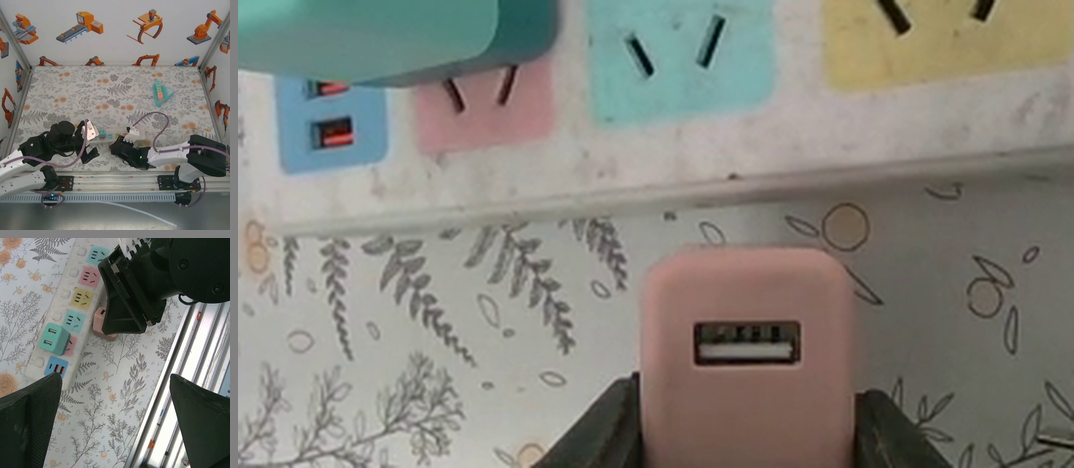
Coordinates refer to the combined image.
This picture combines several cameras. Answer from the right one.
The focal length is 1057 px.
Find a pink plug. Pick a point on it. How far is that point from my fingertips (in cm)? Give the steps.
Where the fingertips would meet: pixel (753, 415), depth: about 14.9 cm
Pink plug: pixel (745, 340), depth: about 12.5 cm
Forward = object depth - fingertip depth = 12.5 - 14.9 = -2.4 cm
Right of the fingertips: about -0.1 cm
Down from the fingertips: about -1.2 cm
Straight-line distance = sqrt(forward^2 + right^2 + down^2) = sqrt((-2.4)^2 + (-0.1)^2 + (-1.2)^2) = 2.7 cm
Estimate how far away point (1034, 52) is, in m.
0.12
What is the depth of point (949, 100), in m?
0.13
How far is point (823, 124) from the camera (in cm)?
14.1
